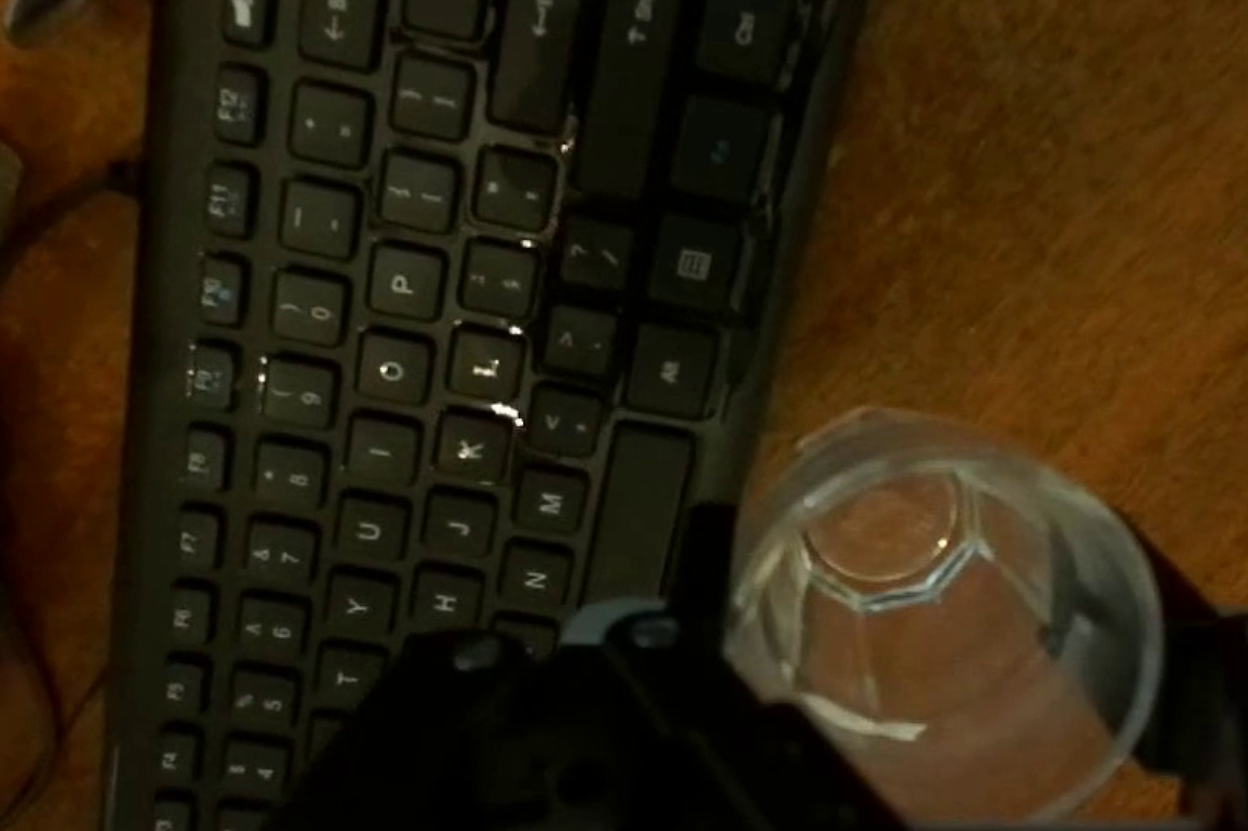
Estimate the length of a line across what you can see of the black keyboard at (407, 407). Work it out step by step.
True span ~ 13.5 cm
Edges: (133, 389), (758, 431)
Span in pixels = sqrt((758 - 133)**2 + (431 - 389)**2) = 626 px
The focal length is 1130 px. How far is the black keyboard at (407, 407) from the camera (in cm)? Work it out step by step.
Distance = focal length * true span / span in pixels = 1130 * 13.5 / 626 = 24.4 cm
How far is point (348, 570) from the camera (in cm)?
25.7
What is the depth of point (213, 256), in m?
0.232
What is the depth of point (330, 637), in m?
0.262
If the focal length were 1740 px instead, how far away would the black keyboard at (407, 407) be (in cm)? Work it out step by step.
Distance = focal length * true span / span in pixels = 1740 * 13.5 / 626 = 37.5 cm
